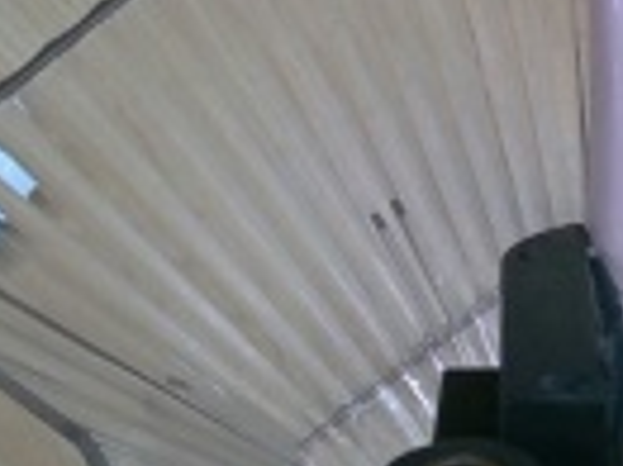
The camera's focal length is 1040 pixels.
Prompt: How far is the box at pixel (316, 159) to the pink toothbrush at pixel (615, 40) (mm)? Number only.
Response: 46

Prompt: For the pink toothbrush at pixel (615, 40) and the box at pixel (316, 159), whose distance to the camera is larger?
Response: box

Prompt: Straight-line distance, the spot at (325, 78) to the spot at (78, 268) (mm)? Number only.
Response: 35

